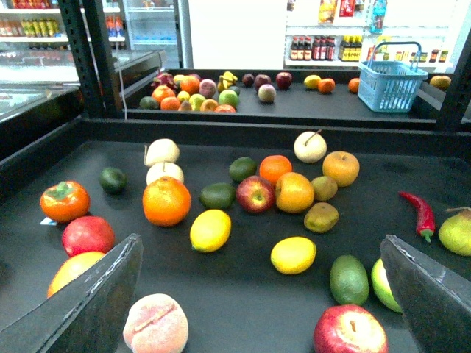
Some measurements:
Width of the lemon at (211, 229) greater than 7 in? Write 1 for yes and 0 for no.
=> 0
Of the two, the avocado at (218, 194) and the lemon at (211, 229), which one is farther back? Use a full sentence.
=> Of the avocado at (218, 194) and the lemon at (211, 229), the more distant from the viewpoint is the avocado.
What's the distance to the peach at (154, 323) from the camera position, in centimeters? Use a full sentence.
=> Measured from the camera, the peach at (154, 323) is 36.2 cm away.
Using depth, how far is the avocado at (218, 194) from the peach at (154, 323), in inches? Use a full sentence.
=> The straight-line distance between the avocado at (218, 194) and the peach at (154, 323) is 14.1 in.
